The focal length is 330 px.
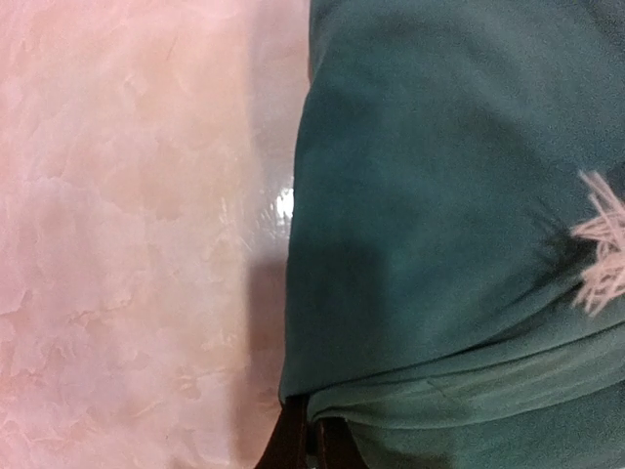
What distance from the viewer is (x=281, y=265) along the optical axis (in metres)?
0.11

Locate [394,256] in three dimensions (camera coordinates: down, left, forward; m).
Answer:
(0.008, -0.025, 0.099)

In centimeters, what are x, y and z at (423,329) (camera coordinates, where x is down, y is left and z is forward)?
(3.0, -3.4, 9.4)

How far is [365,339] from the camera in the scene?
95 mm

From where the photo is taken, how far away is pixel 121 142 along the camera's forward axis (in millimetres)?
109

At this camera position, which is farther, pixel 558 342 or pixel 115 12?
pixel 115 12

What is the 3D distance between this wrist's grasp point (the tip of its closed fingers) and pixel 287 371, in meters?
0.01

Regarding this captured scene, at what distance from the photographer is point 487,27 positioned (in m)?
0.10

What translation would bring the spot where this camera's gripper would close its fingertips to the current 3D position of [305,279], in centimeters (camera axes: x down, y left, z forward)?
(-3.7, 0.2, 0.9)

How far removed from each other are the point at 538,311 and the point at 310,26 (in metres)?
0.14

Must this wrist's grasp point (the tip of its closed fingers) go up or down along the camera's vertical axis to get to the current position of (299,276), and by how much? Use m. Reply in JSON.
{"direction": "up", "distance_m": 0.038}

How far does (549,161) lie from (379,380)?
3.85 inches

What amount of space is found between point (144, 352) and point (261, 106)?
9.7 cm

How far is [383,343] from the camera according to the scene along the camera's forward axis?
94 millimetres

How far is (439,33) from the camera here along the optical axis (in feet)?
0.34

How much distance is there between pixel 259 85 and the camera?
0.11 metres

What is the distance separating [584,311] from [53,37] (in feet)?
0.86

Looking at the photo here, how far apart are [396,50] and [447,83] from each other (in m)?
0.02

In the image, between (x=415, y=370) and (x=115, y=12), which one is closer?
(x=415, y=370)

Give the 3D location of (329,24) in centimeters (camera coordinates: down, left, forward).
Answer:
(-7.6, -0.7, 10.7)

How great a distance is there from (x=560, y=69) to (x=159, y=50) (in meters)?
0.17

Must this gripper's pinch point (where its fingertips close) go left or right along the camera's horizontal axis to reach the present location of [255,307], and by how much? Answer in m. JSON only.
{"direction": "left", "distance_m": 0.018}

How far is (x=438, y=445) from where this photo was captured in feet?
0.31

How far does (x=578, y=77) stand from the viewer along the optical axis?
0.10 m
